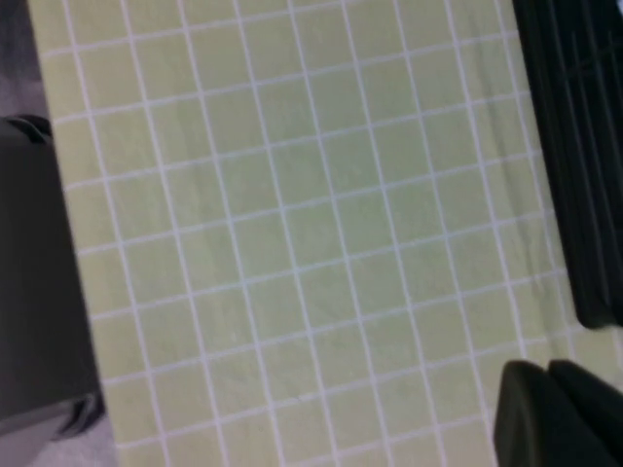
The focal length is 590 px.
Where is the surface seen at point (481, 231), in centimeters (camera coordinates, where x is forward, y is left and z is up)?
(46.6, -13.6, 1.2)

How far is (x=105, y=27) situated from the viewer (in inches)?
17.21

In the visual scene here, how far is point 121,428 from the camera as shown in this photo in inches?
16.98

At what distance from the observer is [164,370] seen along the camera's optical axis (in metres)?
0.43

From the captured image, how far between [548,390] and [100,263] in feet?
1.26

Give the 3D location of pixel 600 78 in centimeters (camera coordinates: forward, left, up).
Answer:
(44.2, -21.6, 12.5)

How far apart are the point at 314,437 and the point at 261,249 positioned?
0.15 m

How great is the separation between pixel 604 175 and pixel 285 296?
0.837 ft

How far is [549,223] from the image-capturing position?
0.47 m

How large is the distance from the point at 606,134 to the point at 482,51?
4.44 inches

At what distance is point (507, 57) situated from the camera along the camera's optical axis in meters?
0.47

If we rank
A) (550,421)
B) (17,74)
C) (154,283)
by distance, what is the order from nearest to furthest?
(550,421) → (154,283) → (17,74)

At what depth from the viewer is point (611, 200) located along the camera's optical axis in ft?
1.46

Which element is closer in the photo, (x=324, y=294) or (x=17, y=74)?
(x=324, y=294)

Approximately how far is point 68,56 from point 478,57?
308 mm

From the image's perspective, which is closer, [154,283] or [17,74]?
[154,283]

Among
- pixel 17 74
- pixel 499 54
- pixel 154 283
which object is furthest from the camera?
pixel 17 74

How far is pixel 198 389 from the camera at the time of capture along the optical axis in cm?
43.8

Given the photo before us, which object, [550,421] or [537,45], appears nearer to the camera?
[550,421]

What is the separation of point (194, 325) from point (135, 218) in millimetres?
90

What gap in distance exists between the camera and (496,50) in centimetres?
46.4

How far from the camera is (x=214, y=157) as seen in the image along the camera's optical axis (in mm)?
443

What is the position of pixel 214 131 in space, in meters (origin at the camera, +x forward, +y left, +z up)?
(0.444, 0.071, 0.086)
